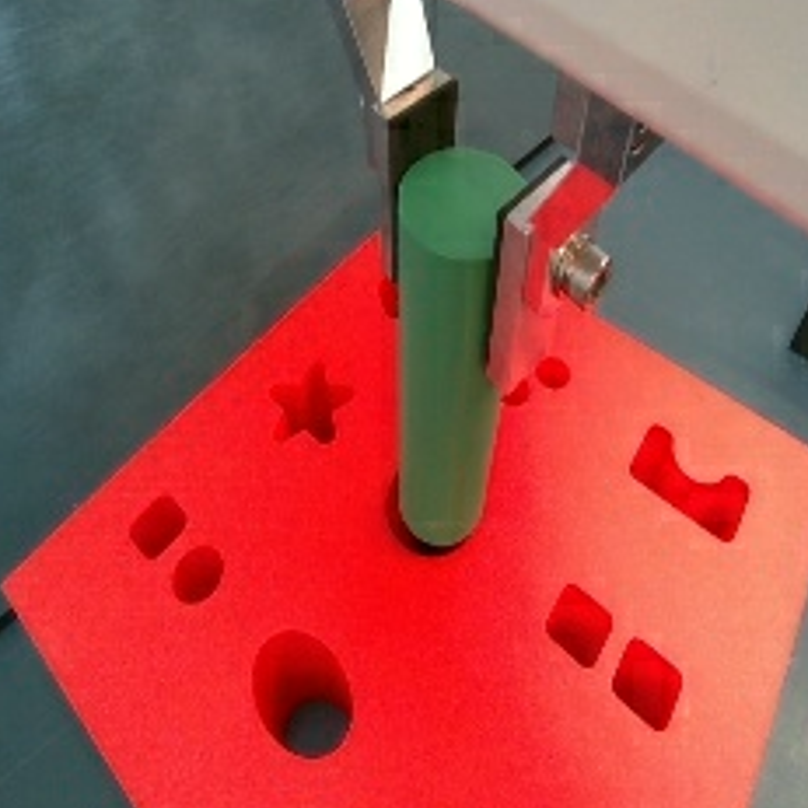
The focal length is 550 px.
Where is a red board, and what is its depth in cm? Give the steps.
Position in the image: (599, 669)
Edges: (94, 497), (777, 692)
Span in the image = sqrt((777 - 94)**2 + (692 - 497)**2) = 710 px
Physical span ~ 25.1 cm
Depth = focal length * physical span / span in the image = 550 * 25.1 / 710 = 19.4 cm
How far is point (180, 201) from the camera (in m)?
0.283
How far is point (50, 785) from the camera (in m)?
0.209
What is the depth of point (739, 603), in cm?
18.9
